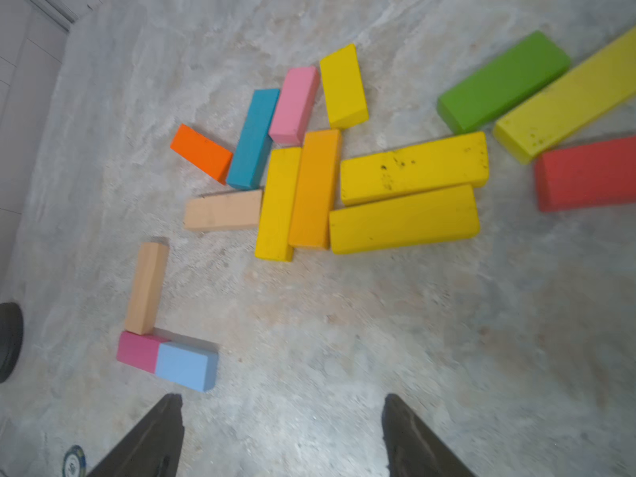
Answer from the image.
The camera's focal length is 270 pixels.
Would a 2 centimeters slot accommodate the amber block at (316,187) widthwise? Return a boolean.
False
Determine the length of the amber block at (316,187). Measure in centimetres.
9.2 centimeters.
how long is the short yellow block at (344,84)
Measure in centimetres.
6.4 centimeters.
When you look at this picture and think about how far things are from the camera, which would you say is nearer, the green block at (503,80) or the teal block at (254,139)?
The green block.
Determine the physical width of the short yellow block at (344,84). Measure in centimetres.
3.1 centimeters.
To grasp the pink block at (295,102), what opening width is needed, in centimetres?
3.3 centimeters.
The orange block at (202,152) — depth, in centimetres?
28.1 centimeters.
